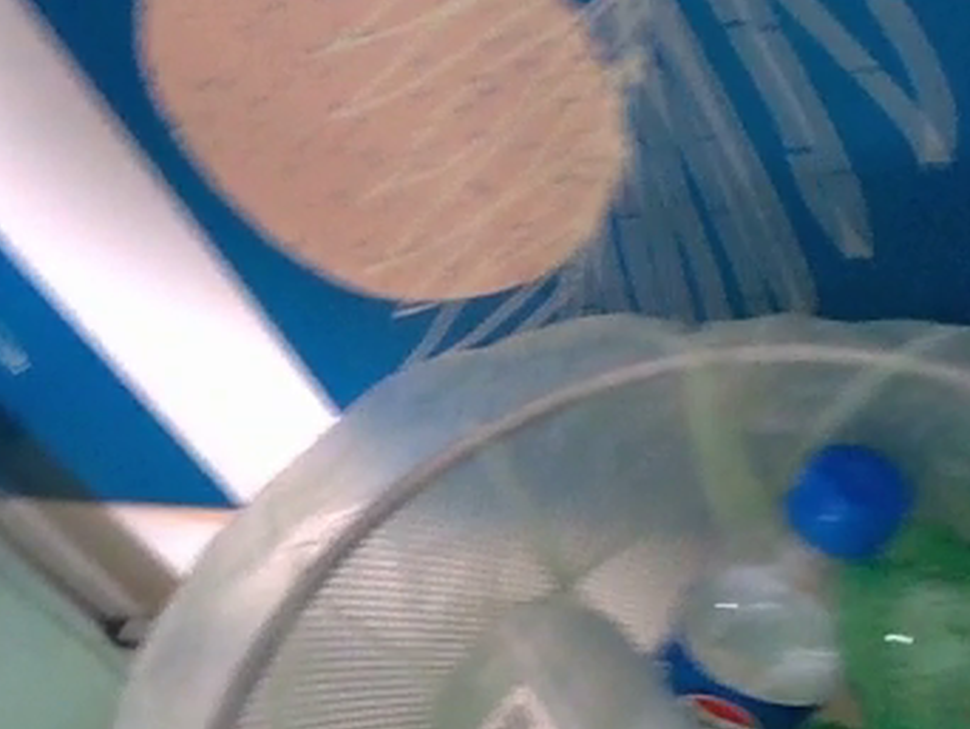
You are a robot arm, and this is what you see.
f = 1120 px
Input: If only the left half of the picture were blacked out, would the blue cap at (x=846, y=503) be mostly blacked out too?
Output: no
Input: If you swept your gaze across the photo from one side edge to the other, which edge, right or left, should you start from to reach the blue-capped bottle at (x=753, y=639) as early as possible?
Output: right
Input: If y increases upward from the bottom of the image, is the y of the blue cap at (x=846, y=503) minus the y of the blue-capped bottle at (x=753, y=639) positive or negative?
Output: positive
